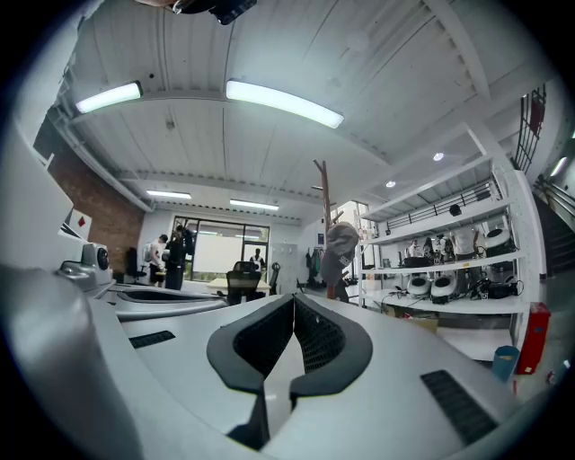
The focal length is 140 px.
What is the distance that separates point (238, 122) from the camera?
144.8 cm

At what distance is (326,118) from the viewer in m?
1.100

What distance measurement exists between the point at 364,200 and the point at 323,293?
3112 mm

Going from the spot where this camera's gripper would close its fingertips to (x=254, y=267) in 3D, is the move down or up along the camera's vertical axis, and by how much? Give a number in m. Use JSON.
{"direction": "down", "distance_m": 0.494}

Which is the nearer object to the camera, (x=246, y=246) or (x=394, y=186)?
(x=394, y=186)

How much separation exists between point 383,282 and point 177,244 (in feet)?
10.775

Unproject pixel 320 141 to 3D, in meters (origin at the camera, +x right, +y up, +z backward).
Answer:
(0.415, 1.280, -1.760)

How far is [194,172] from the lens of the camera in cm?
237.8

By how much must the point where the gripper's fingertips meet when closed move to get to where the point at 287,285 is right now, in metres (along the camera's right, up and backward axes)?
(-0.127, -1.871, -4.303)

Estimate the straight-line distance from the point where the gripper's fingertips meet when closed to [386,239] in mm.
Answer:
1895

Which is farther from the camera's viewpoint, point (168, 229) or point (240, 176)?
point (168, 229)

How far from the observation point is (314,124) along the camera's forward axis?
4.391 feet

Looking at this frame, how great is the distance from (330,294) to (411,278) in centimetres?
159.1

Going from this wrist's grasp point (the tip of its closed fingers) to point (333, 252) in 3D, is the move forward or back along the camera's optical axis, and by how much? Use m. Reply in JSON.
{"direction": "forward", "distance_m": 0.399}

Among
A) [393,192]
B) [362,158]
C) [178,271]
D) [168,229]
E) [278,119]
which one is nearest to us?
[278,119]

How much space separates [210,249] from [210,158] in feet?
10.235

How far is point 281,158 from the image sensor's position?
2.141 m

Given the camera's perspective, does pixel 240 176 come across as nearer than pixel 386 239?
No

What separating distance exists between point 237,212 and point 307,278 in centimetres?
349.8

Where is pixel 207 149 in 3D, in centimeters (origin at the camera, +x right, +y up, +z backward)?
(-141.7, 132.7, -185.6)

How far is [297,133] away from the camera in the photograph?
164.3 cm

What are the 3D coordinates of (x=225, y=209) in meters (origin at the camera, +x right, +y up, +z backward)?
(-2.258, 0.646, -4.280)

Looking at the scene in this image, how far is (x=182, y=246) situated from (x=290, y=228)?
370.7cm

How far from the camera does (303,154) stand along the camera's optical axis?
205.2cm

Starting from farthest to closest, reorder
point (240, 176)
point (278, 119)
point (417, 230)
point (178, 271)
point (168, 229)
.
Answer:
point (168, 229)
point (240, 176)
point (178, 271)
point (278, 119)
point (417, 230)

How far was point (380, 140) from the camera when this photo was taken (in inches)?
62.76

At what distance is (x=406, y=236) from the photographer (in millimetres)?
1376
